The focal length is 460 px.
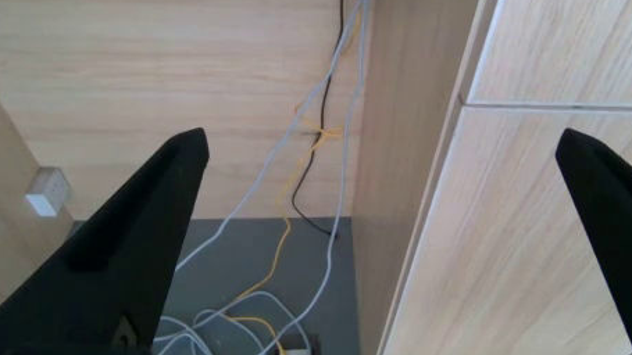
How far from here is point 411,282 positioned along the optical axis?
575 mm

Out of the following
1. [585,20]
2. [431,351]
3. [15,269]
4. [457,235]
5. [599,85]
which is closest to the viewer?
[585,20]

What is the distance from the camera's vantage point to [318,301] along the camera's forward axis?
114.0cm

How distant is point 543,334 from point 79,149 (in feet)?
3.452

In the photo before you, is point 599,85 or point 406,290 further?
point 406,290

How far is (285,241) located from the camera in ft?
4.049

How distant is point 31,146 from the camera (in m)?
1.109

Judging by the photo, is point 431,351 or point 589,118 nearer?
point 589,118

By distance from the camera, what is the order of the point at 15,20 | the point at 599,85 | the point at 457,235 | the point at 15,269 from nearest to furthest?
the point at 599,85, the point at 457,235, the point at 15,20, the point at 15,269

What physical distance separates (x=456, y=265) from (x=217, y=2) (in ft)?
2.028

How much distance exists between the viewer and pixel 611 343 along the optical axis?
0.725 meters

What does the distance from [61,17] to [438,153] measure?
0.773 meters

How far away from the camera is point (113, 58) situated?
0.923 m

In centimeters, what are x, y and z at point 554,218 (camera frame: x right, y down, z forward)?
(25.8, 4.5, 47.6)

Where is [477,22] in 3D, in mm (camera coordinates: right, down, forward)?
(119, -115, 325)

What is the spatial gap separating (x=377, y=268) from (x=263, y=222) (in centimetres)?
53.7

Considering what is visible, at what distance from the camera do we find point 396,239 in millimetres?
620

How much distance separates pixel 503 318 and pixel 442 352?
0.140 m

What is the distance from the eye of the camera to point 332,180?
1.189 metres

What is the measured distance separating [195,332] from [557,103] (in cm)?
98.0

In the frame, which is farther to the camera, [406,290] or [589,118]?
[406,290]

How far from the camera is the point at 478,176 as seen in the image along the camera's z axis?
426 millimetres

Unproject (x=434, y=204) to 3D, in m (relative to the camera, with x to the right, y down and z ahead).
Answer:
(0.121, 0.028, 0.460)
